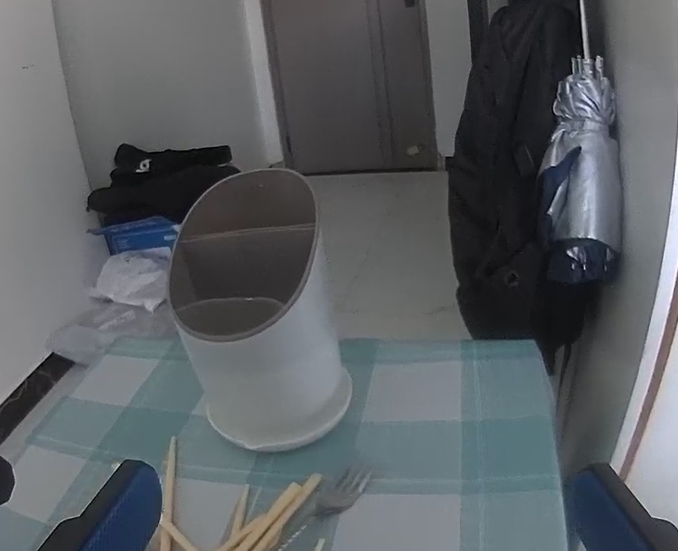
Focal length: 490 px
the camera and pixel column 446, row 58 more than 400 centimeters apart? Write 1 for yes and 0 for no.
0
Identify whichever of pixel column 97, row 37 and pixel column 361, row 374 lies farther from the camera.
pixel column 97, row 37
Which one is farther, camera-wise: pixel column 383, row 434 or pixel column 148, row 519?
pixel column 383, row 434
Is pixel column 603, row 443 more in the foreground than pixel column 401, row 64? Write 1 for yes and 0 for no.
1
